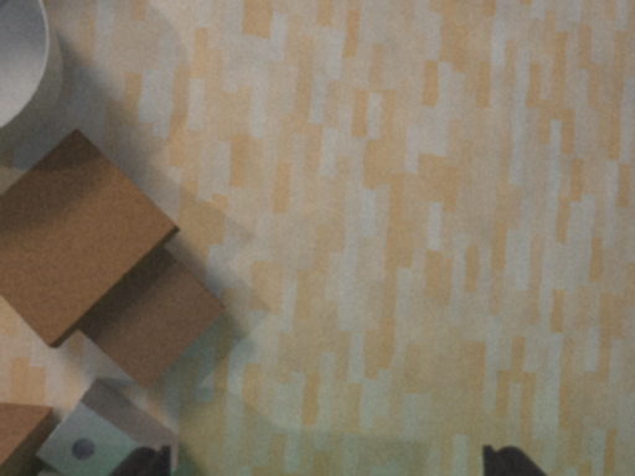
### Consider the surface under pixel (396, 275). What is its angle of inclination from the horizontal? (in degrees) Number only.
0

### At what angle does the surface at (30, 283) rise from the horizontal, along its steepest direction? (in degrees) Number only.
18

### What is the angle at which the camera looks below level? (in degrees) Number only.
78

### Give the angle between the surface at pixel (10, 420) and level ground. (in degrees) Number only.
90

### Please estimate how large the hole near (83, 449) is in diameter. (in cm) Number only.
1.3

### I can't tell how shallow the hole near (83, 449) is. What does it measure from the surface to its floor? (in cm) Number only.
1.3

